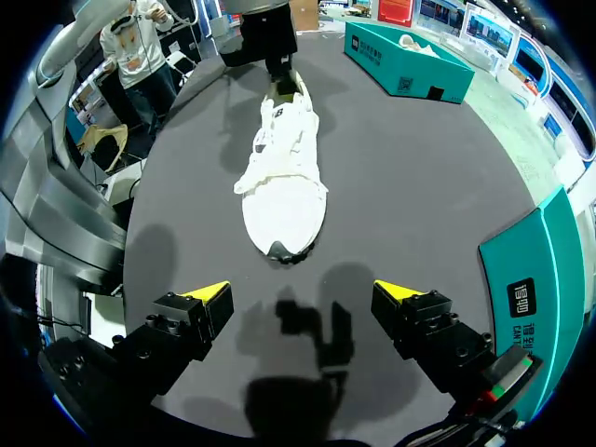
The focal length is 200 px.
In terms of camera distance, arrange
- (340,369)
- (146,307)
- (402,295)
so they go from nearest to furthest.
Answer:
(402,295) → (340,369) → (146,307)

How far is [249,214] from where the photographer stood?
219 mm

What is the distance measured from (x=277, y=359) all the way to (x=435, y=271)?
238 mm

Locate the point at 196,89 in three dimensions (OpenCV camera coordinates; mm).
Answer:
(-345, -407, 485)

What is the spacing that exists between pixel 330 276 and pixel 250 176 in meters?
0.15

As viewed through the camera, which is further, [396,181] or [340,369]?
[396,181]

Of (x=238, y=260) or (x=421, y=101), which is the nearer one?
(x=238, y=260)

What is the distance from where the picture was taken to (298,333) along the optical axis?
8.02 inches

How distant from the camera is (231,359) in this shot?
0.19m

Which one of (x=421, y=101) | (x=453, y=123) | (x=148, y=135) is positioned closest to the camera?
(x=453, y=123)

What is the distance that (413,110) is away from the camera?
0.37m

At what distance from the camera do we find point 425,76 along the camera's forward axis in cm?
33.6

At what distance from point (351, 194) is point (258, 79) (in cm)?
44.8

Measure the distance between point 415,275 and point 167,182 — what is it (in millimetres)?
447

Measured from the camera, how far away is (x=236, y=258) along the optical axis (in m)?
0.25

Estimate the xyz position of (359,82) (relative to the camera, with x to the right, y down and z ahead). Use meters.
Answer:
(0.155, -0.355, 0.432)

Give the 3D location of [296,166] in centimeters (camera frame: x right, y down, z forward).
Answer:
(-0.7, -5.6, 22.5)

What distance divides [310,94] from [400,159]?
10.31 inches

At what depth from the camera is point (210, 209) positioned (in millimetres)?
284

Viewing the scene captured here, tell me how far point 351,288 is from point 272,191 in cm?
14.9

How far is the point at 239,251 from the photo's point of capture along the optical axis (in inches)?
9.94

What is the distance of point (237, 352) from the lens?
0.19 metres
